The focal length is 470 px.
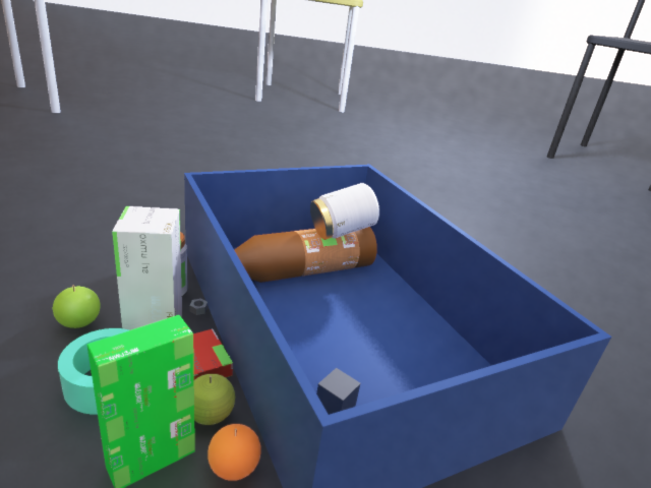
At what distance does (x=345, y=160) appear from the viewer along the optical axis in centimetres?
157.5

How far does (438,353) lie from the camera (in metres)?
0.775

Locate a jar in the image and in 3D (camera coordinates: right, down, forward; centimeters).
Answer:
(345, 211), at (3.5, -5.7, 84.2)

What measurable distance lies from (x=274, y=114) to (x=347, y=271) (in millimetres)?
1205

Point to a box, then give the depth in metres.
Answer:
(144, 398), 0.477 metres

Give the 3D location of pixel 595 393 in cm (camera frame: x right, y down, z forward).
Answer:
(42.3, 23.5, 74.2)

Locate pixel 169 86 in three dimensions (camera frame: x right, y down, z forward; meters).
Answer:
(-0.714, -0.718, 2.163)

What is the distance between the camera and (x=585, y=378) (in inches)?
24.25

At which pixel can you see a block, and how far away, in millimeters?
[338, 391], 619 millimeters

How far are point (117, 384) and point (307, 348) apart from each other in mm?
344

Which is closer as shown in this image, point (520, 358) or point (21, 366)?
point (520, 358)

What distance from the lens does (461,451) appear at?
0.561 m

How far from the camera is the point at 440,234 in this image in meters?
0.840

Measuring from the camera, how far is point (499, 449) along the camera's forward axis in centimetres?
60.9

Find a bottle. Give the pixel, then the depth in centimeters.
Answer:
(305,253), 86.9 centimeters

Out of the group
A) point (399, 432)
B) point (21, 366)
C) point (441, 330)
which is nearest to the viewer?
point (399, 432)

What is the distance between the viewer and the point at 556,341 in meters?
0.648

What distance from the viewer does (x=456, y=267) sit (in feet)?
2.671

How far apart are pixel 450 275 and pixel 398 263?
0.157m

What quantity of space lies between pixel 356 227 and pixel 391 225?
138mm

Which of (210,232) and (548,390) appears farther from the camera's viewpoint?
(210,232)
